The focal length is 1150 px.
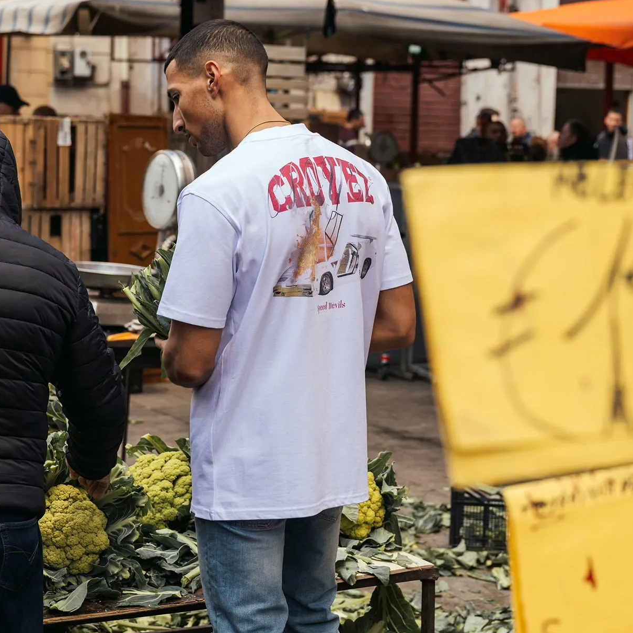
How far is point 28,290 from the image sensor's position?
8.15 feet

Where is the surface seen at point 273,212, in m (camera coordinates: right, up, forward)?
(-0.09, 0.21, 2.35)

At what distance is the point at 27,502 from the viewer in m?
2.50

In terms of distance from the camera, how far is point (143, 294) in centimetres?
313

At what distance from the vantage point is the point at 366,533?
347 cm

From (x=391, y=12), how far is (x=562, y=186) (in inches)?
308

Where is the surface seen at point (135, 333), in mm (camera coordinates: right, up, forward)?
(-769, -73, 4896)

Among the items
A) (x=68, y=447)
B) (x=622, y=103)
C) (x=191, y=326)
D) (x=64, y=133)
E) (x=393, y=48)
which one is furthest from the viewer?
(x=622, y=103)

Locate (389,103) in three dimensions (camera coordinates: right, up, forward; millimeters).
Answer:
(1183, 3438, 18661)

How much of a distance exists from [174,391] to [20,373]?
6.61m

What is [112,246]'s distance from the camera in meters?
9.19

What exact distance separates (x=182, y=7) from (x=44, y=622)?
4565 millimetres

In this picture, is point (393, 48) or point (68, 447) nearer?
point (68, 447)

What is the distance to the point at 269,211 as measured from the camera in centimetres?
235

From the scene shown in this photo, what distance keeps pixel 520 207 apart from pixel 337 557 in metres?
1.93

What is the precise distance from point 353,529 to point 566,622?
1.85 metres

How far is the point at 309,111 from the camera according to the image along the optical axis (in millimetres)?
15550

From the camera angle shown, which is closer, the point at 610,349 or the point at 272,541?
the point at 610,349

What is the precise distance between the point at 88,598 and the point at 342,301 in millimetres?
1156

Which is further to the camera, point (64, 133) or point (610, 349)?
point (64, 133)

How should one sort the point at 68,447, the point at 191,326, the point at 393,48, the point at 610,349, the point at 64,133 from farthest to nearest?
the point at 393,48, the point at 64,133, the point at 68,447, the point at 191,326, the point at 610,349

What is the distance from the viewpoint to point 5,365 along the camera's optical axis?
8.10 ft

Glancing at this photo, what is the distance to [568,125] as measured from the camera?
10928 millimetres
